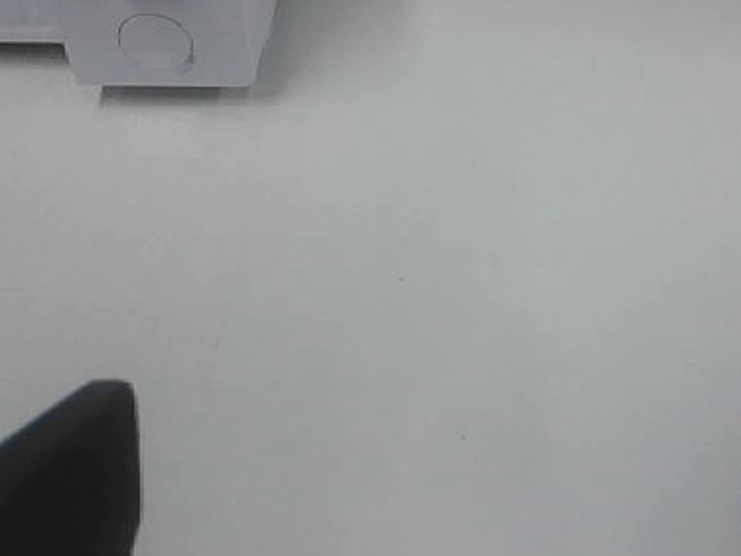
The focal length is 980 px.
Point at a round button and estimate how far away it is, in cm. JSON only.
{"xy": [154, 40], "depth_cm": 49.3}
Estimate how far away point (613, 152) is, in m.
0.511
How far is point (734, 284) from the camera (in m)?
0.453
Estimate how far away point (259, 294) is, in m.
0.442
